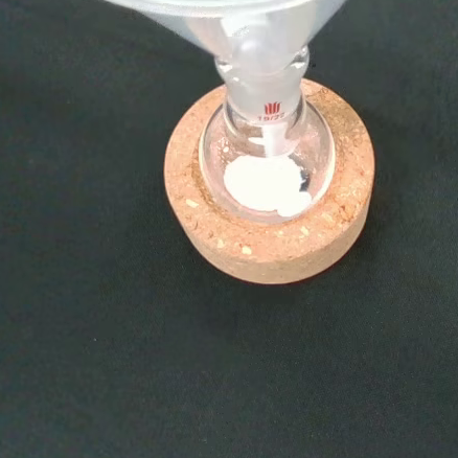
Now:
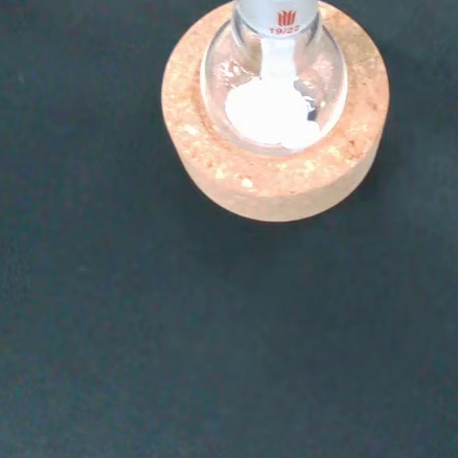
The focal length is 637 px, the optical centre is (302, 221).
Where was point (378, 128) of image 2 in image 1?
[366, 192]
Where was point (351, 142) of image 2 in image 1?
[342, 207]
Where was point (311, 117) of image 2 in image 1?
[302, 188]
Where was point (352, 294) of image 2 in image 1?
[353, 350]
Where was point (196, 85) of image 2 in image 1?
[195, 162]
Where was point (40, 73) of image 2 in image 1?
[49, 157]
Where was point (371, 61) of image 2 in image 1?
[356, 131]
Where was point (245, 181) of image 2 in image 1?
[244, 249]
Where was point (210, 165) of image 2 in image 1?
[212, 236]
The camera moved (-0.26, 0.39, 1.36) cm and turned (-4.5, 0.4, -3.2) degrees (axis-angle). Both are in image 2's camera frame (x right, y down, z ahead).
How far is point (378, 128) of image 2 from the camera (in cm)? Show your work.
Match in image 1: (366, 192)
Lens distortion: small
Corrected for the turn = (366, 192) rotated by (4.5, -0.4, 3.2) degrees = (365, 145)
Parallax in y = 145 − 128 = 17 px
Pixels from centre = 145 − 221 = -76 px
Depth = (focal length × move down − pixels from centre × move ahead) ÷ parallax = (637 × 0.39 − (-76) × 1.36) ÷ 17 = (248.43 − (-103.36)) ÷ 17 = 351.79 ÷ 17 = 20.7 cm
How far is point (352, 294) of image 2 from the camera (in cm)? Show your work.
Match in image 1: (353, 350)
Lens distortion: small
Corrected for the turn = (353, 350) rotated by (4.5, -0.4, 3.2) degrees = (342, 301)
Parallax in x = 342 − 352 = -10 px
Pixels from centre = 342 − 302 = 40 px
Depth = (focal length × move right − pixels from centre × move ahead) ÷ parallax = (637 × (-0.26) − 40 × 1.36) ÷ (-10) = (-165.62 − 54.4) ÷ (-10) = -220.02 ÷ (-10) = 22.0 cm
